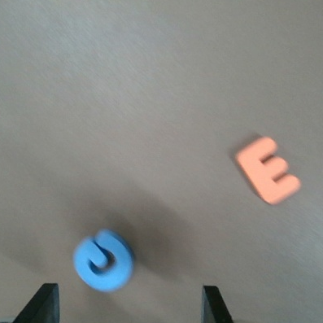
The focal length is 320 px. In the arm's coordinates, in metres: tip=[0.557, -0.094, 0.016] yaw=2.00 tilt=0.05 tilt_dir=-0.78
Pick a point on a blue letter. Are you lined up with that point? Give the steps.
Blue letter: pixel (103, 260)
Going straight down, the gripper lands at: (133, 289)
Gap right in the picture ≈ -0.016 m
Gap up in the picture ≈ 0.020 m
Picture right, in the arm's axes = (cos(yaw), sin(yaw)) = (cos(2.00), sin(2.00)) = (-0.416, 0.909)
Picture up, in the arm's axes = (-sin(yaw), cos(yaw)) = (-0.909, -0.416)
Move = gap right × picture right + gap up × picture up = -0.016 × (-0.416, 0.909) + 0.020 × (-0.909, -0.416) = (-0.012, -0.023) m
Goal = tip + move = (0.557, -0.094) + (-0.012, -0.023) = (0.545, -0.117) m
Distance to move = √((-0.012)² + (-0.023)²) = 0.026 m
Lined up (within 0.02 m)? 0.026 ≥ 0.02, so no
